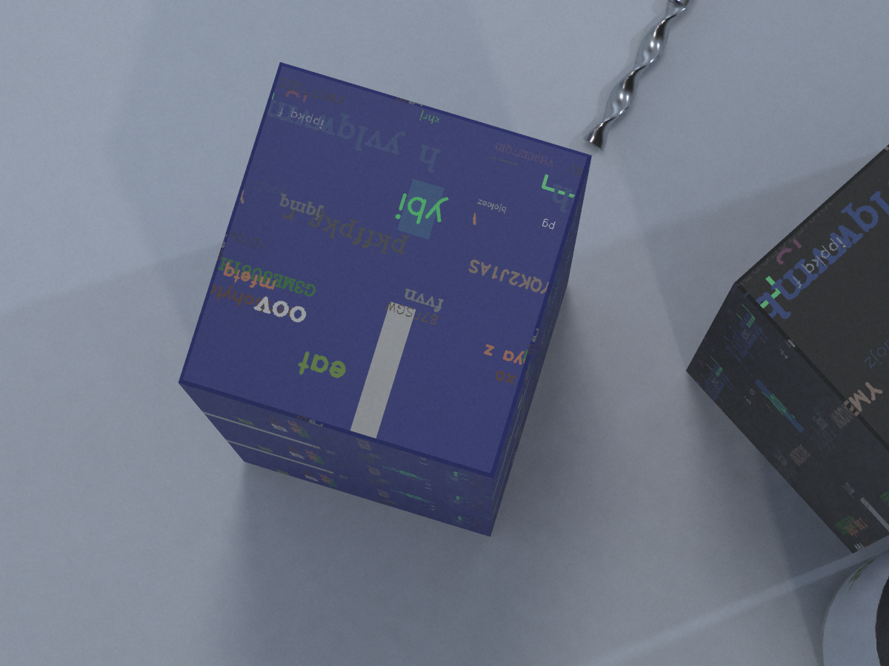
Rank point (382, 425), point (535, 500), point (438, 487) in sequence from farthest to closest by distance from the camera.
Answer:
1. point (535, 500)
2. point (438, 487)
3. point (382, 425)

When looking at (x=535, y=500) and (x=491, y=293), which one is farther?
(x=535, y=500)

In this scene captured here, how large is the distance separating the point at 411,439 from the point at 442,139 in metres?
0.061

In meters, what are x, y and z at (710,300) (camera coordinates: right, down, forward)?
(0.069, -0.008, 0.894)

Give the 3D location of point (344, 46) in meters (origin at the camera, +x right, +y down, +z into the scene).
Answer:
(-0.026, -0.075, 0.902)

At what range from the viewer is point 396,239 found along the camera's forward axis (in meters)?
0.697

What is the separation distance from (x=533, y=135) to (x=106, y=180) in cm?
11.2

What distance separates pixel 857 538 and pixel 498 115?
0.480 ft

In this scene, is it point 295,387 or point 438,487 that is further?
point 438,487

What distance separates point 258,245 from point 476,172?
47 mm

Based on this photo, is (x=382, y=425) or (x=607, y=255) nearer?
(x=382, y=425)

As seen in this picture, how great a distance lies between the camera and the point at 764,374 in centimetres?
78.2

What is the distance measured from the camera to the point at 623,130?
89.9cm

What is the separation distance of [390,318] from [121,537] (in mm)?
213

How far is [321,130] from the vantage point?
2.297 feet

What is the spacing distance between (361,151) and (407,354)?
43mm

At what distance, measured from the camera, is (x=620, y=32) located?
35.52 inches

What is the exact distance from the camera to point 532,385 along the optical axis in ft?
2.694

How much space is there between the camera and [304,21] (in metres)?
0.903

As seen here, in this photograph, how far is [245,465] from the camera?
890 millimetres

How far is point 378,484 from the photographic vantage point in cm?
81.6

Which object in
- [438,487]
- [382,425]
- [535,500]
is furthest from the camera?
[535,500]

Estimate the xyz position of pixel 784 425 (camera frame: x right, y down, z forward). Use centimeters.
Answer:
(8.0, 2.2, 81.6)
